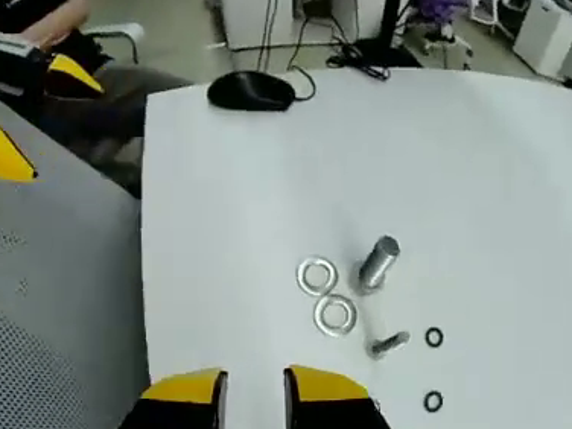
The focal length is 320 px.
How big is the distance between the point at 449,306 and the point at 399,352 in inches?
2.70

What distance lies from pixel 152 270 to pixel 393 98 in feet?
1.26

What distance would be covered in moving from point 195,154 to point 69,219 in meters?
0.16

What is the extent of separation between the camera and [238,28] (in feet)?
5.75

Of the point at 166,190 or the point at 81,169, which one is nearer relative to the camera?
the point at 81,169

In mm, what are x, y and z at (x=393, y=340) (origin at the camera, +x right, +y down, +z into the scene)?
(75, 83, 197)

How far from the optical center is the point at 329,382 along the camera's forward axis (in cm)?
9.1

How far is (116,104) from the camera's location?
0.68m

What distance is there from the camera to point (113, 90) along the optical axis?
0.68 metres

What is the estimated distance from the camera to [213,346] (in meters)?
0.24

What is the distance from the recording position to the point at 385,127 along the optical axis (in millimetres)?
388

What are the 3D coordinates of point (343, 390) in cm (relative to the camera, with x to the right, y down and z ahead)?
(1.9, 5.3, 8.7)

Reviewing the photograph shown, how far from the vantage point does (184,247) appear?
0.28 m

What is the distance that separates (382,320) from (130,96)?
2.444 feet

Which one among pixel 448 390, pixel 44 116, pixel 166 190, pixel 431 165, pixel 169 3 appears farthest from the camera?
pixel 169 3

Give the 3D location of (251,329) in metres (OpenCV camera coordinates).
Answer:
(-0.026, 0.092, 0.246)

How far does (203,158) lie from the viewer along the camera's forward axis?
1.125 ft

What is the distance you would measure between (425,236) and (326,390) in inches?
9.94

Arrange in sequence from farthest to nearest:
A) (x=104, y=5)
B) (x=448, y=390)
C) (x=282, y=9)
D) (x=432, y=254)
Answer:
1. (x=104, y=5)
2. (x=282, y=9)
3. (x=432, y=254)
4. (x=448, y=390)

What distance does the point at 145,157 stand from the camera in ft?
1.12

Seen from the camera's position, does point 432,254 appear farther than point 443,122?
No

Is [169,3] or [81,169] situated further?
[169,3]

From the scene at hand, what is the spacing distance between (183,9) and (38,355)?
3.23 metres
